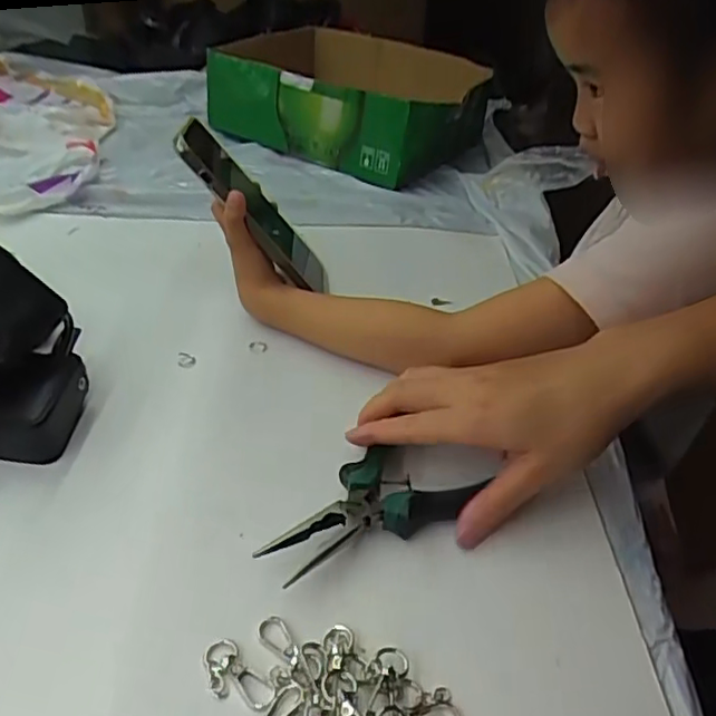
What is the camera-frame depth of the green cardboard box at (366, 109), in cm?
85.6
